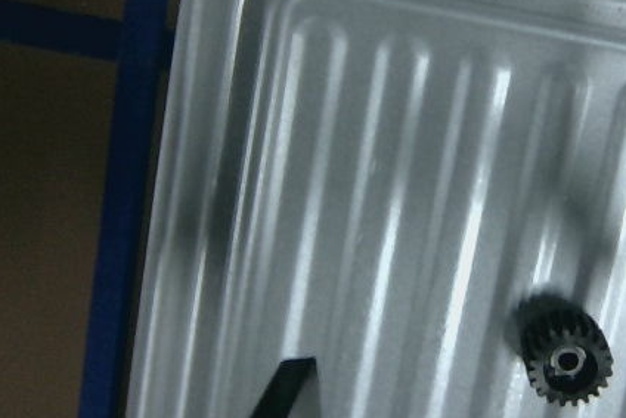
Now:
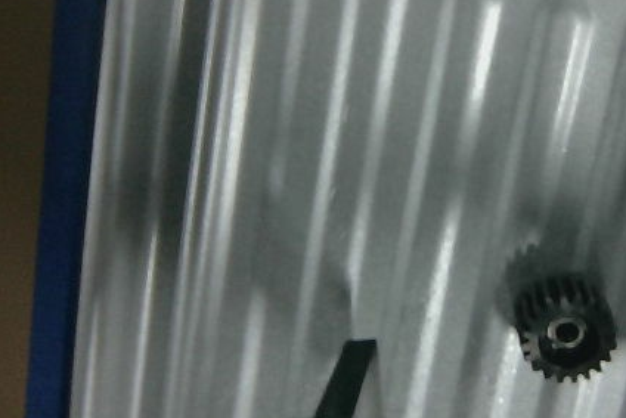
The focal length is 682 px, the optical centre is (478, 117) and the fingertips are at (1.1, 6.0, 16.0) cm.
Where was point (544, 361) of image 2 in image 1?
[548, 387]
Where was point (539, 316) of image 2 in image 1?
[544, 347]
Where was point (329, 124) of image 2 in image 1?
[358, 177]
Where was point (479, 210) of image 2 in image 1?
[489, 252]
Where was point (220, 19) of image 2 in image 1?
[264, 85]
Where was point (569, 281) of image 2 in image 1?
[570, 315]
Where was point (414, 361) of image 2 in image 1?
[430, 387]
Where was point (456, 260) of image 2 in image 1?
[469, 297]
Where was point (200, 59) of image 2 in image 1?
[245, 120]
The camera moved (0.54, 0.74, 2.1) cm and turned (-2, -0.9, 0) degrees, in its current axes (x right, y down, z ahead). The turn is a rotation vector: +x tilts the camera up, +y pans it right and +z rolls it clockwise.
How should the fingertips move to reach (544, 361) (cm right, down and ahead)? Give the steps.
In image 1: (548, 387)
Lens distortion: small
Corrected for the turn = (548, 387) rotated by (2, 0.9, 0) degrees = (558, 360)
Disparity in x = 558 - 544 = 14 px
Pixels from centre = 558 - 478 = 80 px
Depth = (focal length * move right - pixels from centre * move ahead) / disparity = (682 * 0.54 - 80 * 2.1) / 14 = (368.28 - 168) / 14 = 200.28 / 14 = 14.3 cm
Right of the camera = (x - centre x) * depth / focal length = (544 - 478) * 14.3 / 682 = 1.4 cm
Down from the camera = (y - centre y) * depth / focal length = (361 - 117) * 14.3 / 682 = 5.1 cm
From the fingertips = (right, down, depth) - fingertips = (1.4, 5.1, 14.3) - (1.1, 6.0, 16.0) = (0.3, -0.9, -1.7) cm
Between the fingers? maybe
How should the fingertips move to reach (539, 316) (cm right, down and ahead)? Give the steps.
In image 1: (544, 347)
Lens distortion: small
Corrected for the turn = (544, 347) rotated by (2, 0.9, 0) degrees = (554, 321)
Disparity in x = 554 - 539 = 15 px
Pixels from centre = 554 - 478 = 76 px
Depth = (focal length * move right - pixels from centre * move ahead) / disparity = (682 * 0.54 - 76 * 2.1) / 15 = (368.28 - 159.6) / 15 = 208.68 / 15 = 13.9 cm
Right of the camera = (x - centre x) * depth / focal length = (539 - 478) * 13.9 / 682 = 1.2 cm
Down from the camera = (y - centre y) * depth / focal length = (316 - 117) * 13.9 / 682 = 4.1 cm
From the fingertips = (right, down, depth) - fingertips = (1.2, 4.1, 13.9) - (1.1, 6.0, 16.0) = (0.1, -1.9, -2.1) cm
Between the fingers? no
